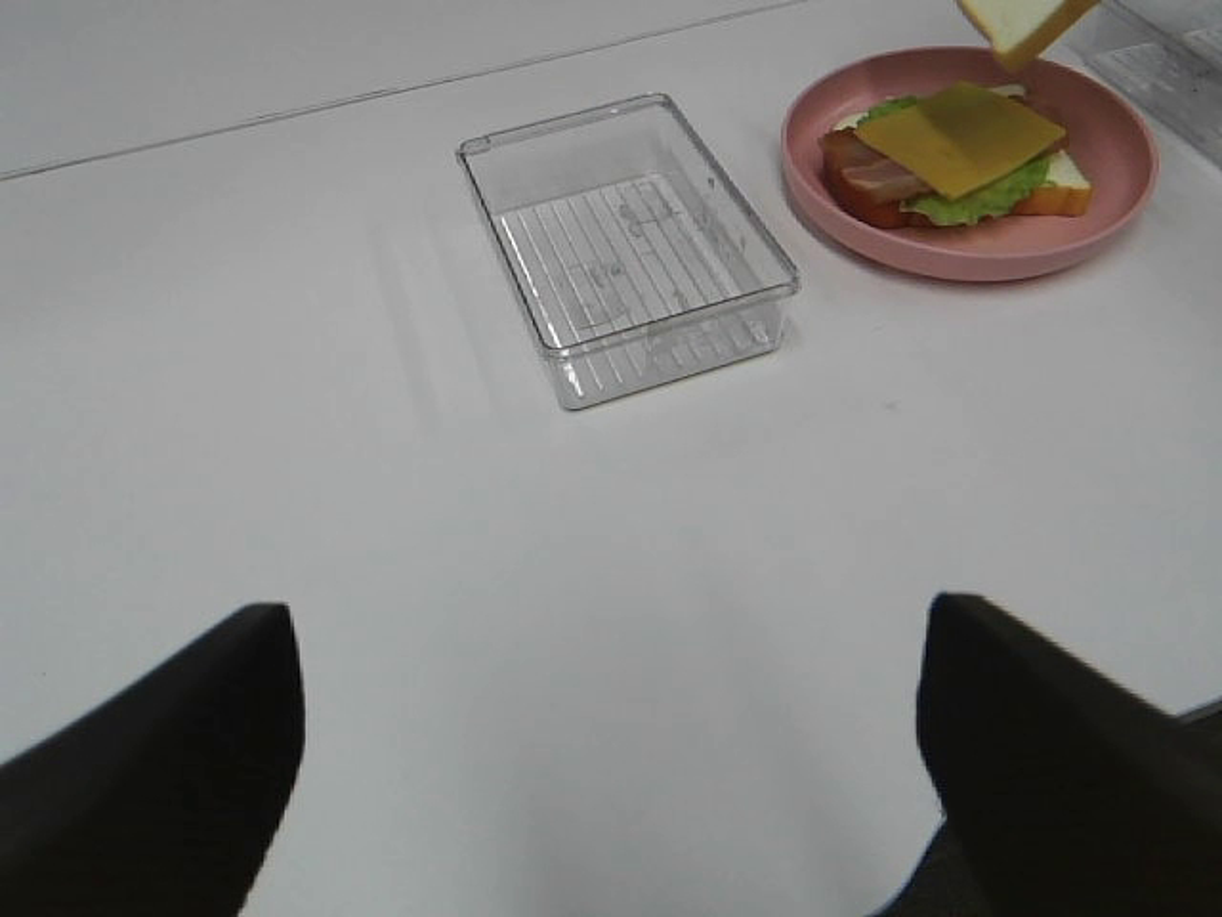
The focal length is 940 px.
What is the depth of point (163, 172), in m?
0.635
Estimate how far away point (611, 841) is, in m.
0.339
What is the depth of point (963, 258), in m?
0.499
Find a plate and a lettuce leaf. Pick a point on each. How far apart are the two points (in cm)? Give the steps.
Plate: pixel (1114, 151), depth ≈ 55.9 cm
Lettuce leaf: pixel (995, 199), depth ≈ 52.5 cm
Gap in the image plane ≈ 9.0 cm
Depth gap = 55.9 − 52.5 = 3.4 cm
Distance = √(gap in the image plane² + depth gap²) = √(9.0² + 3.4²) = 9.6 cm
